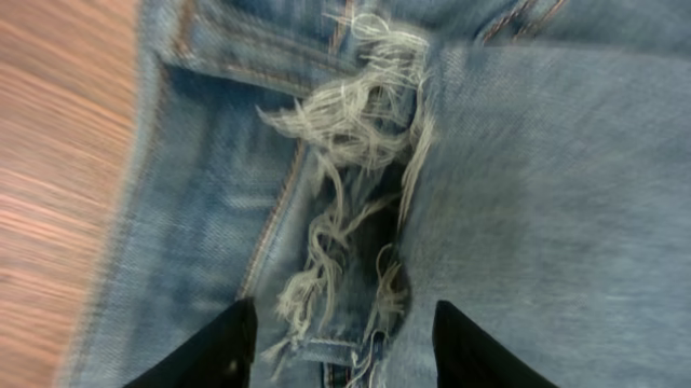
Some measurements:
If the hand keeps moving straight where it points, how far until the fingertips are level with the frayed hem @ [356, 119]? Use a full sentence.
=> Projected onto the approach axis, the distance from the fingertips to the frayed hem @ [356, 119] comes to 41 mm.
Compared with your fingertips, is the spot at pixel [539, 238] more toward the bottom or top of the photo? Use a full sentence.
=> The spot at pixel [539, 238] is closer to the top edge than the fingertips.
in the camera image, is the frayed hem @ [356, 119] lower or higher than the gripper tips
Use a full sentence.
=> In the camera image, the frayed hem @ [356, 119] appears higher than the gripper tips.
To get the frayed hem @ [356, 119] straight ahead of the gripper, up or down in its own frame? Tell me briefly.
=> It's up.
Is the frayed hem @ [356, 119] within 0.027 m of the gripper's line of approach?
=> No
